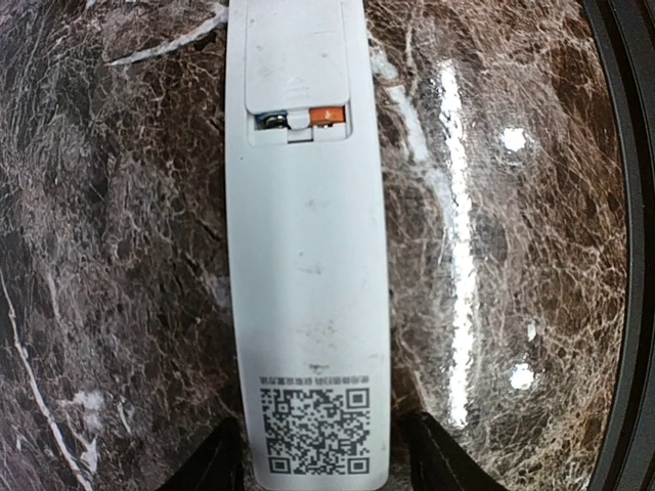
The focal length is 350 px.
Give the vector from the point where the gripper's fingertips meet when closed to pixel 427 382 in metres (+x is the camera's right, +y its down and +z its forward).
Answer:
(0.029, -0.015, 0.002)

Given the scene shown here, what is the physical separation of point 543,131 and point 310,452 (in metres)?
0.113

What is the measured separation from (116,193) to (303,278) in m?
0.072

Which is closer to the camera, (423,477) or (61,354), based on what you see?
(423,477)

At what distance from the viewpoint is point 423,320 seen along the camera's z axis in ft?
0.309

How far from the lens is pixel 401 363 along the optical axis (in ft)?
0.311

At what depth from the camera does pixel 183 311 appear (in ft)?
0.327

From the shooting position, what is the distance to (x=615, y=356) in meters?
0.089

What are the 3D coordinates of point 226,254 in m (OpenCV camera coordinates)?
(-0.026, 0.002, 0.098)

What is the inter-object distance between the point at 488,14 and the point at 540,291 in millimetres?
92

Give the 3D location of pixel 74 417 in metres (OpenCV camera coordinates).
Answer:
(-0.097, 0.068, 0.105)

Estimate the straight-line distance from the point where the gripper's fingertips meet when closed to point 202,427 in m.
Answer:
0.042

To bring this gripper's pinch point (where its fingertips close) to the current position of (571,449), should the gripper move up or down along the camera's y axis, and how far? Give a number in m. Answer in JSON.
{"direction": "down", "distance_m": 0.020}

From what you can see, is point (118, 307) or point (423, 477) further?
point (118, 307)

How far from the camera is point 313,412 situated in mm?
75

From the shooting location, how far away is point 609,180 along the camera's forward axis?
0.088m

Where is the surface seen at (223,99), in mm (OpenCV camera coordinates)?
(-29, -45, 98)

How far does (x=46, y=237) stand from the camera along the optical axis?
0.341ft

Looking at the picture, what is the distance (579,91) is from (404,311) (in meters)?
0.096

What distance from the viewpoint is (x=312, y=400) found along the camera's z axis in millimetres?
75

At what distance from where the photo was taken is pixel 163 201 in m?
0.100

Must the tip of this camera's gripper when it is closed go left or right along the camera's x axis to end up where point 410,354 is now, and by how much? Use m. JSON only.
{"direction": "right", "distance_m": 0.024}

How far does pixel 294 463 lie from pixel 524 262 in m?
0.084

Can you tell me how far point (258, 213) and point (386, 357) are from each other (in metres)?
0.042
